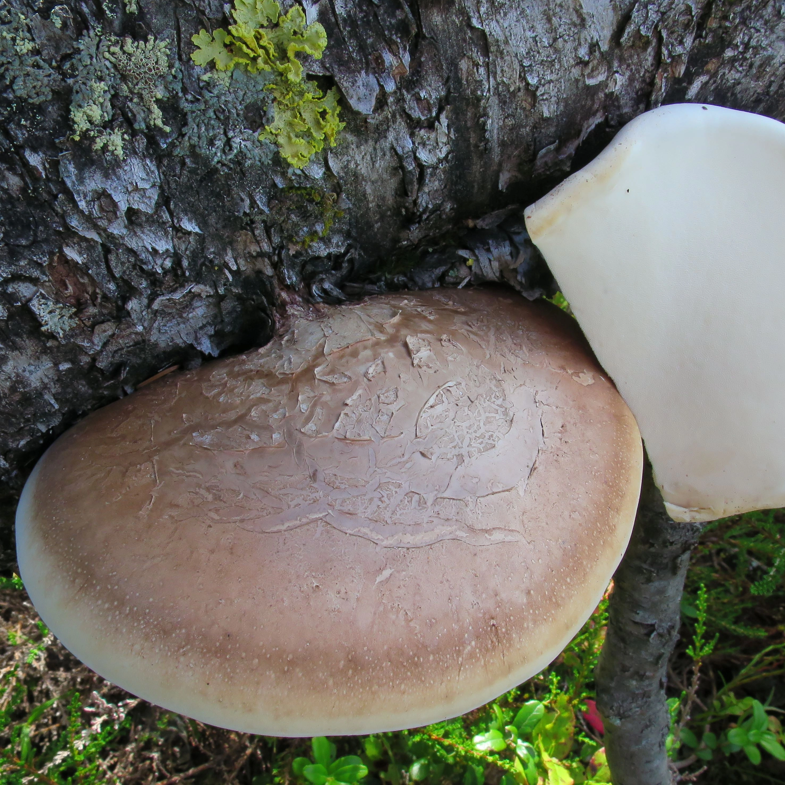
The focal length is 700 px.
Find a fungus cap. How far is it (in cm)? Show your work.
Location: (339, 515)
Edge pixels: (29, 592), (637, 443)
Apparent size = √((637 - 29)² + (592 - 443)²) = 626 px
Physical size ≈ 15.9 cm
Distance from the camera = focal length × physical size / apparent size = 700 × 15.9 / 626 = 17.8 cm
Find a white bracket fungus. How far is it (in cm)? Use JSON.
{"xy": [740, 305], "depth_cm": 19.1}
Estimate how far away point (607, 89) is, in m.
0.205
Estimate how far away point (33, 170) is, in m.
0.167
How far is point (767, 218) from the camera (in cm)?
18.3
